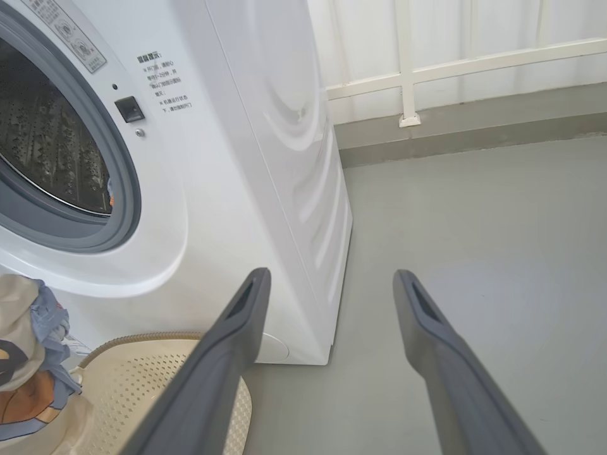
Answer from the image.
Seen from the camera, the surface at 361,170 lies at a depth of 101.8cm.
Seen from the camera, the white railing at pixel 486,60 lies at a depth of 87.0cm.
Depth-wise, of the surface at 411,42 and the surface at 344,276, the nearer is the surface at 344,276.
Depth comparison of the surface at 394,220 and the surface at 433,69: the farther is the surface at 433,69.
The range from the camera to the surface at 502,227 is 62.2cm.
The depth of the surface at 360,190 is 92.2cm.
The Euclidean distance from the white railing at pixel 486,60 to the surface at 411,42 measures 23.1cm.
